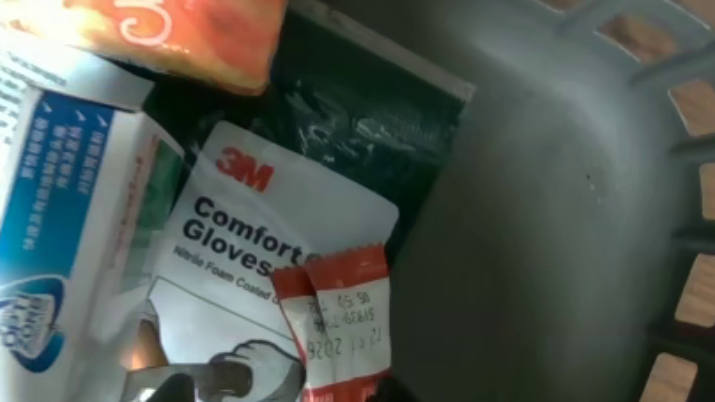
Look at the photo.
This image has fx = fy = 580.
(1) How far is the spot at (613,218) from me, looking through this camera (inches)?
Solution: 7.7 inches
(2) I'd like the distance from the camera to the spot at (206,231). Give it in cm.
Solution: 15.5 centimeters
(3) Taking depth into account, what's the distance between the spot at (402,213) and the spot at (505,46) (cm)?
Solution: 6.2 centimeters
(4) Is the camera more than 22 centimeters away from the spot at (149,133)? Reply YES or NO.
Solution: NO
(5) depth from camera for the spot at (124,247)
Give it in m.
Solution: 0.108 meters
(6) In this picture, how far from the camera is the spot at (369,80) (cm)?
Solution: 17.6 centimeters
